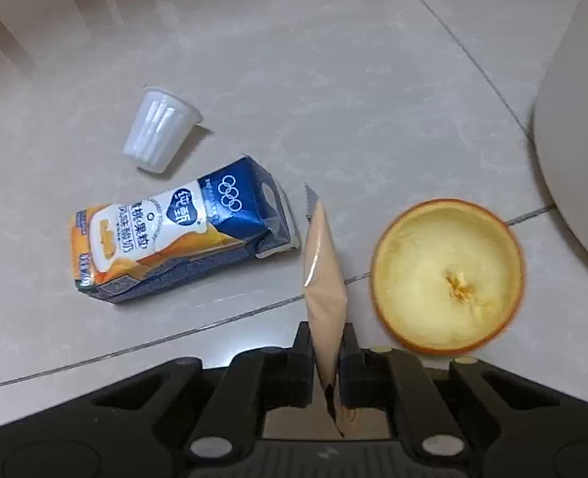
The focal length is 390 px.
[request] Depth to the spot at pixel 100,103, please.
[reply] approximately 27.3 cm
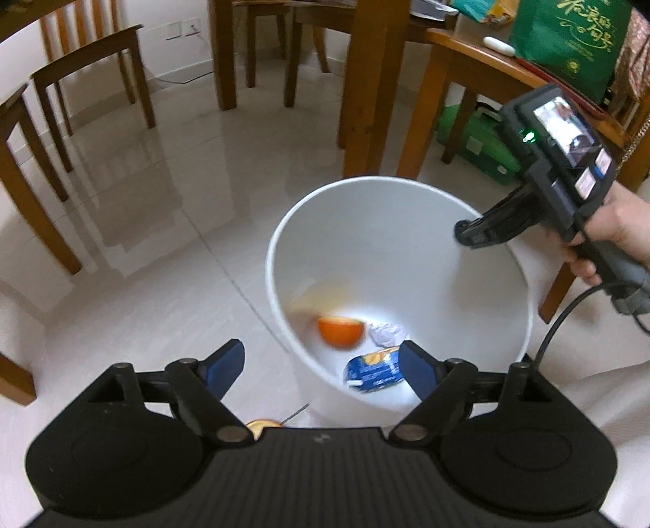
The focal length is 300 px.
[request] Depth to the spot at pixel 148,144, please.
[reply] approximately 96.7 cm
